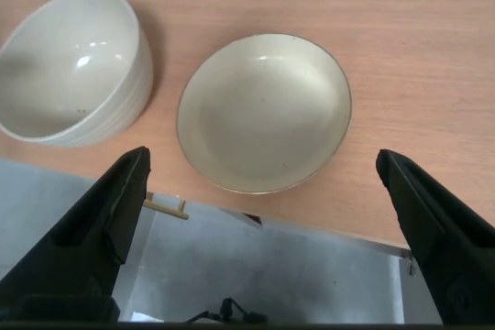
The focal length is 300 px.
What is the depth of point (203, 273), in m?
1.042
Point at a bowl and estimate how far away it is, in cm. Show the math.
Position in the image: (264, 113)
Edges: (178, 113), (350, 113)
Apparent span = 350 - 178 = 172 px
True span ≈ 15.9 cm
Depth = focal length * true span / apparent span = 300 * 15.9 / 172 = 27.7 cm
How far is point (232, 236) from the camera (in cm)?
104.5
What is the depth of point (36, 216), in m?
0.647
